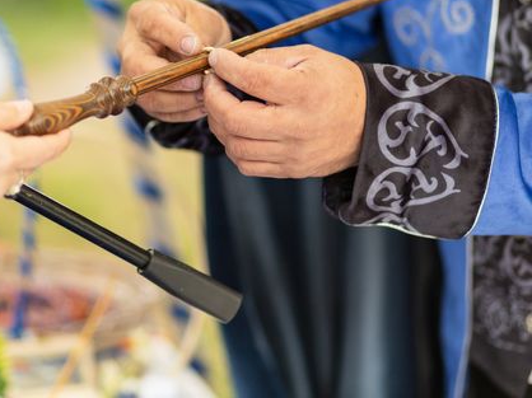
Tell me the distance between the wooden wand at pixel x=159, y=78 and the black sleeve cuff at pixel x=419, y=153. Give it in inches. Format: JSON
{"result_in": 9}
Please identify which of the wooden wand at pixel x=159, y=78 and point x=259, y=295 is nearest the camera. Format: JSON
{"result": "wooden wand at pixel x=159, y=78"}
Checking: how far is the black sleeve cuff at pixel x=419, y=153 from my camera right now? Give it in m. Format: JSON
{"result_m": 1.39}
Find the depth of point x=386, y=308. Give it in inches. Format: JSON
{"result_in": 70}
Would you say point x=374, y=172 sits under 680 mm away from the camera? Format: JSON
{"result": false}
